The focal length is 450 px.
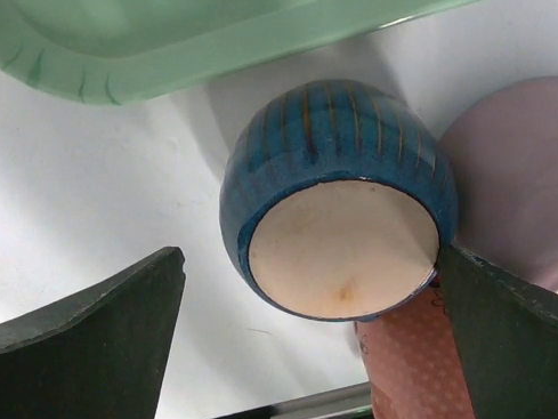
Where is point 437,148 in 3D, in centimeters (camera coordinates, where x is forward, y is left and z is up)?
(14.5, -5.3, 2.0)

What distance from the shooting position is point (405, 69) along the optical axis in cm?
17.0

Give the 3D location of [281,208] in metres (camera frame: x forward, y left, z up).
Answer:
(0.133, -0.001, 0.000)

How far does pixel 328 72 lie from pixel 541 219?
9.3 centimetres

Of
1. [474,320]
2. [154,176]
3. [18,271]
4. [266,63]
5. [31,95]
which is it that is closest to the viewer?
[474,320]

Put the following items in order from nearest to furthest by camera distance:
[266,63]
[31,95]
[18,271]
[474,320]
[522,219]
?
1. [474,320]
2. [522,219]
3. [266,63]
4. [31,95]
5. [18,271]

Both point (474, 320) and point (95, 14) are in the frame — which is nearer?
point (474, 320)

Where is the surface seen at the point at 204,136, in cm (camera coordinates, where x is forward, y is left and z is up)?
(18.9, 3.1, 3.0)

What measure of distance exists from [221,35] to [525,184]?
0.117 metres

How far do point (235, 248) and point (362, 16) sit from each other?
9.0cm

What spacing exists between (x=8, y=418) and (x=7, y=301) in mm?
216

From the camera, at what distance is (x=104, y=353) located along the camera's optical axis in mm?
96

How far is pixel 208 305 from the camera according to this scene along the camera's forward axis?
0.254 m

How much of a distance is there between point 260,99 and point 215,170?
0.129 ft

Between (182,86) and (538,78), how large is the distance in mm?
139

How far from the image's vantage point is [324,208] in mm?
133

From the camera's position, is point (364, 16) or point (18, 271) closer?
point (364, 16)

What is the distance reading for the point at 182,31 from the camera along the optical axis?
161 mm

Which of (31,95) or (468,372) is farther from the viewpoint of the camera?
(31,95)

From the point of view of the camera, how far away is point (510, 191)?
0.145m

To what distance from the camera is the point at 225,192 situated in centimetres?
14.9

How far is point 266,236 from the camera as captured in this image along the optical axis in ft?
0.456

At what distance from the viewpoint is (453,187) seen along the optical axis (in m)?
0.145
